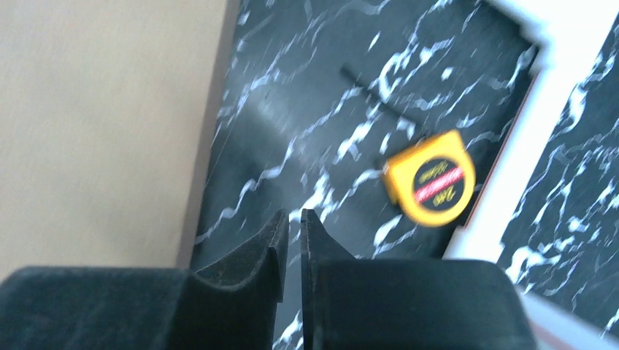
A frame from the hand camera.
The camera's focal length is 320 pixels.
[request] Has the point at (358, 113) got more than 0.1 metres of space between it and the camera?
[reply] Yes
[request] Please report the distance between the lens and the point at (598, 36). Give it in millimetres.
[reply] About 212 millimetres
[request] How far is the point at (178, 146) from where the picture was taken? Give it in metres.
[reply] About 0.196 metres
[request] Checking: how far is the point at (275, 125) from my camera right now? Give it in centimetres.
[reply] About 20.7 centimetres
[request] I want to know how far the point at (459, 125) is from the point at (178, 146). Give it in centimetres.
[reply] About 19.8 centimetres
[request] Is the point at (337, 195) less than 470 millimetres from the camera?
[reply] Yes
